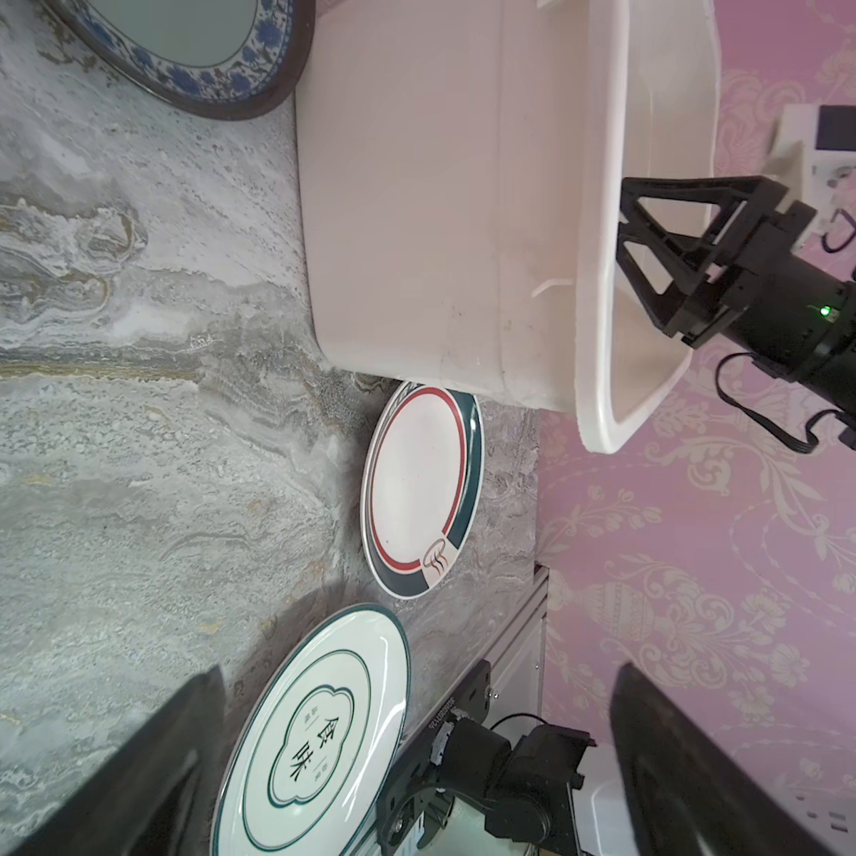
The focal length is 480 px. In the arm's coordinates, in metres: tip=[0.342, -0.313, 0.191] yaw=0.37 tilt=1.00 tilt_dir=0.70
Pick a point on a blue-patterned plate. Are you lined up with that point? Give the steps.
Blue-patterned plate: at (216, 55)
Spot straight below the gripper: (43, 507)
Gap right in the picture ≈ 0.086 m
Gap up in the picture ≈ 0.182 m
Picture right, in the arm's axes = (cos(yaw), sin(yaw)) = (cos(0.37), sin(0.37)) = (0.932, 0.362)
Picture up, in the arm's axes = (-sin(yaw), cos(yaw)) = (-0.362, 0.932)
Move = gap right × picture right + gap up × picture up = 0.086 × (0.932, 0.362) + 0.182 × (-0.362, 0.932) = (0.014, 0.201) m
Goal = tip + move = (0.342, -0.313) + (0.014, 0.201) = (0.356, -0.112) m
Length of the move = √(0.014² + 0.201²) = 0.201 m
Lined up (within 0.02 m)? 0.201 ≥ 0.02, so no
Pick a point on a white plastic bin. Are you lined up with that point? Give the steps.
White plastic bin: at (482, 114)
Spot straight below the gripper: (43, 507)
Gap right in the picture ≈ 0.119 m
Gap up in the picture ≈ 0.145 m
Picture right, in the arm's axes = (cos(yaw), sin(yaw)) = (cos(0.37), sin(0.37)) = (0.932, 0.362)
Picture up, in the arm's axes = (-sin(yaw), cos(yaw)) = (-0.362, 0.932)
Move = gap right × picture right + gap up × picture up = 0.119 × (0.932, 0.362) + 0.145 × (-0.362, 0.932) = (0.058, 0.178) m
Goal = tip + move = (0.342, -0.313) + (0.058, 0.178) = (0.400, -0.135) m
Length of the move = √(0.058² + 0.178²) = 0.187 m
Lined up (within 0.02 m)? 0.187 ≥ 0.02, so no
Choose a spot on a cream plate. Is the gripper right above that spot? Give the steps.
Cream plate: at (320, 735)
Spot straight below the gripper: (43, 507)
Gap right in the picture ≈ 0.138 m
Gap up in the picture ≈ -0.199 m
Picture right, in the arm's axes = (cos(yaw), sin(yaw)) = (cos(0.37), sin(0.37)) = (0.932, 0.362)
Picture up, in the arm's axes = (-sin(yaw), cos(yaw)) = (-0.362, 0.932)
Move = gap right × picture right + gap up × picture up = 0.138 × (0.932, 0.362) + (-0.199) × (-0.362, 0.932) = (0.201, -0.136) m
Goal = tip + move = (0.342, -0.313) + (0.201, -0.136) = (0.543, -0.449) m
Length of the move = √(0.201² + (-0.136)²) = 0.243 m
Lined up (within 0.02 m)? 0.243 ≥ 0.02, so no
